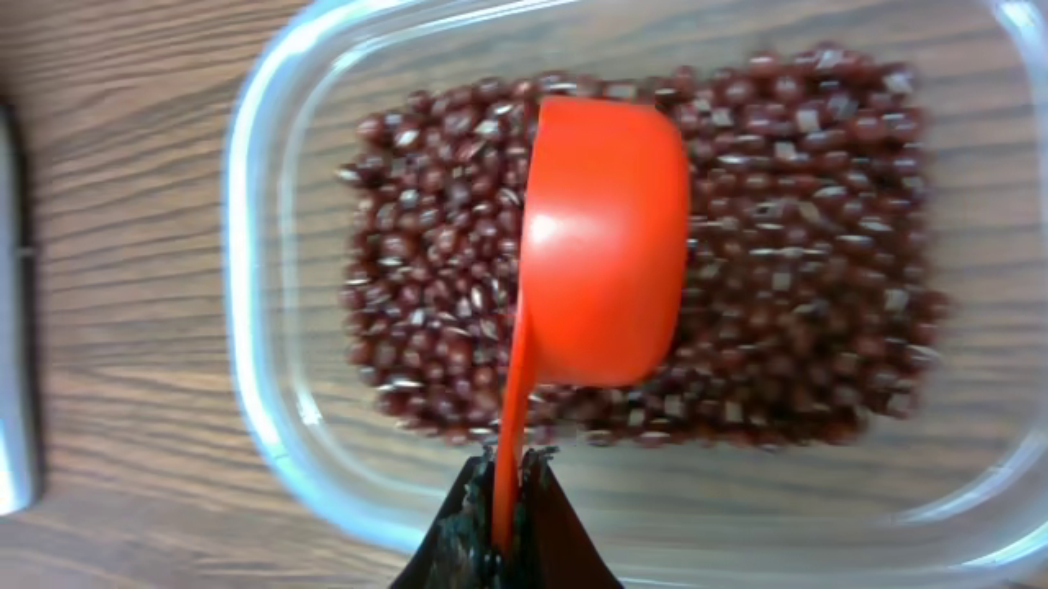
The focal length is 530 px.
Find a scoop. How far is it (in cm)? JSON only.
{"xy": [606, 211], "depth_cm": 8.8}
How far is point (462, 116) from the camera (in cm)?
12.9
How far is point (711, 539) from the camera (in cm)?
15.6
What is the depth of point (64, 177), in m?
0.231
